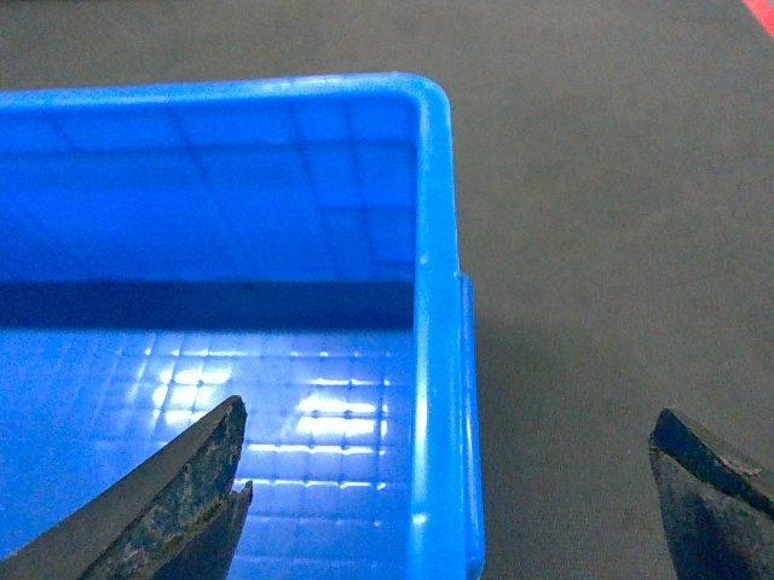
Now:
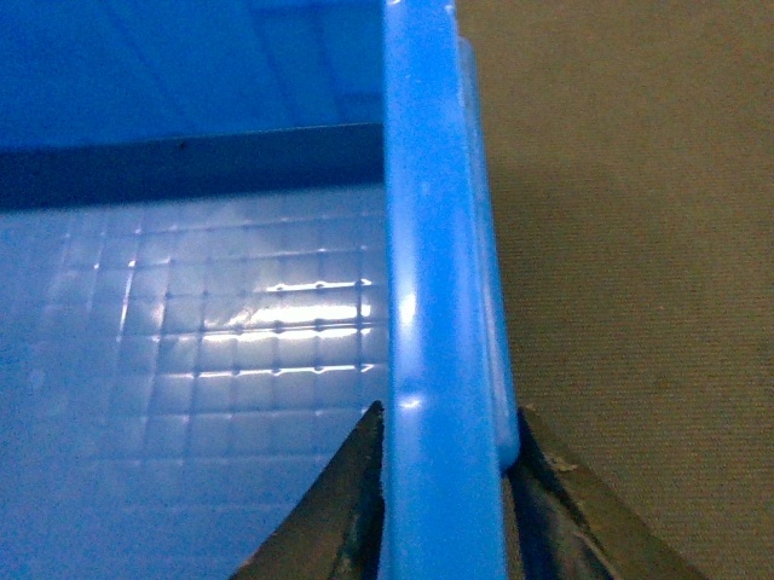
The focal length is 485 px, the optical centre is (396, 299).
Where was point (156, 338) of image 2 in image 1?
hidden
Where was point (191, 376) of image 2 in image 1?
hidden
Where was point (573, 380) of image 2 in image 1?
[554, 510]
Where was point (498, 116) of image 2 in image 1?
[500, 280]
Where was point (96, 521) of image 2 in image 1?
out of view
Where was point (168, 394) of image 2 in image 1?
hidden
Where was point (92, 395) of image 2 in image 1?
hidden
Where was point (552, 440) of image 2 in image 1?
on the gripper
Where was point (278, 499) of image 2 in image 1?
out of view
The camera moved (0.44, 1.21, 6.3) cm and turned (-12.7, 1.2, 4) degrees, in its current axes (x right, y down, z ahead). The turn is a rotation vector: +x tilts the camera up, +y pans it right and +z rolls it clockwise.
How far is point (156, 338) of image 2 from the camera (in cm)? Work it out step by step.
In image 1: hidden, so can't triangulate
Depth by eye ≈ 25.2 cm
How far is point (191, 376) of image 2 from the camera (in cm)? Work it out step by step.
In image 1: hidden, so can't triangulate
Depth by eye ≈ 24.3 cm
